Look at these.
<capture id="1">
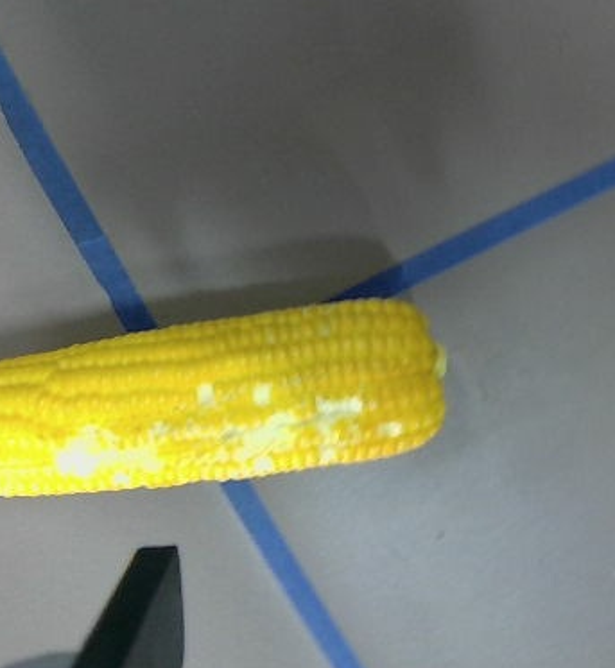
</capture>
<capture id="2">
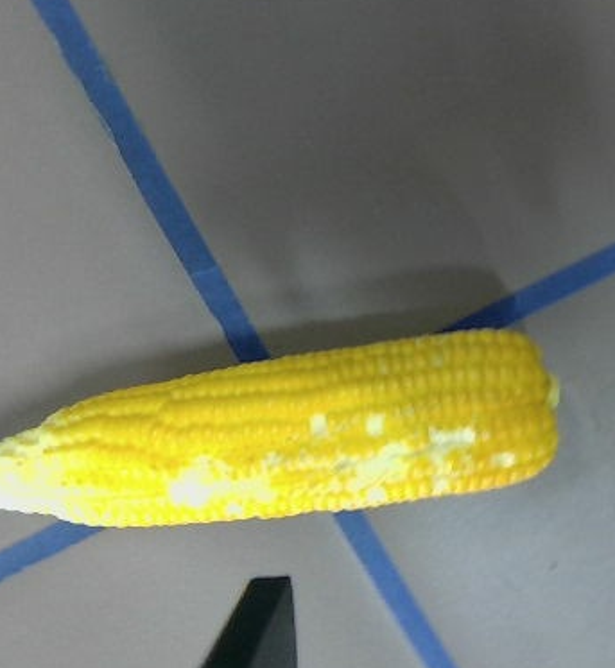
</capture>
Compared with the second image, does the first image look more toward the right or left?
right
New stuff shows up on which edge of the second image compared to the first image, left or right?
left
